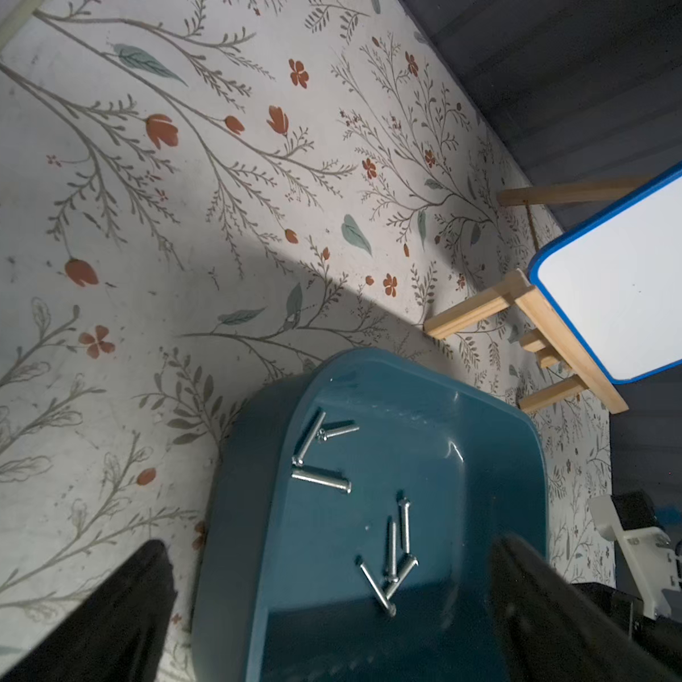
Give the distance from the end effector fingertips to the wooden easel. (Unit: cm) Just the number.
24.4

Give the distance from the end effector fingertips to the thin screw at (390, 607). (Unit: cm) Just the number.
17.6

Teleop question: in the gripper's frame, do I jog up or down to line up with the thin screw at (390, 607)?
down

